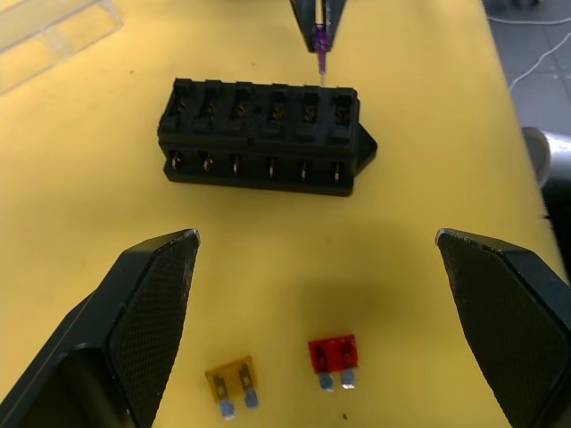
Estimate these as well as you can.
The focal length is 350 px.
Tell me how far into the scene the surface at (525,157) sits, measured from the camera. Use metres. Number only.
0.18
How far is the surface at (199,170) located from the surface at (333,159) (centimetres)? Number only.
6
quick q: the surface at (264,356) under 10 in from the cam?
yes
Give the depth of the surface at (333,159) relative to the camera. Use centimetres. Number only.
15
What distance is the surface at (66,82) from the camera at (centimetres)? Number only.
21
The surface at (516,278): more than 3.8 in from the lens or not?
no
